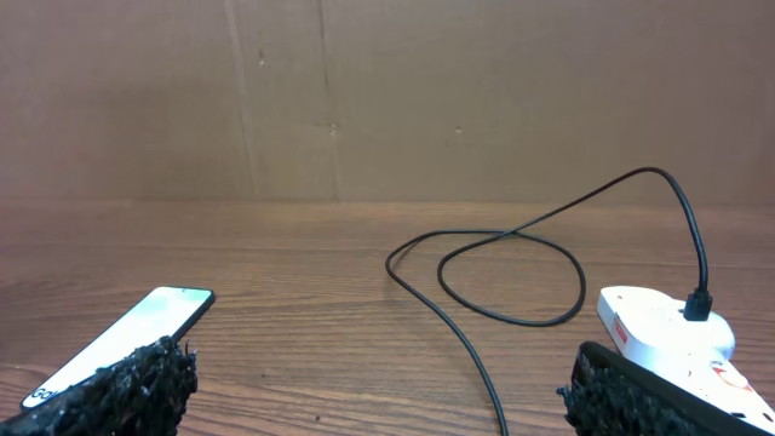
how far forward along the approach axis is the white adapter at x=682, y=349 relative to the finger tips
About 5.3 inches.

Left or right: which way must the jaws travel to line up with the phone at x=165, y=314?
Left.

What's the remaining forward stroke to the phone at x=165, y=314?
About 9.6 inches.

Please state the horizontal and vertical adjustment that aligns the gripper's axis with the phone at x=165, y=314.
8.8 inches left, 7.2 inches down.

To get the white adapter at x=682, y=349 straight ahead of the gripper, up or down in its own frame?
Down.

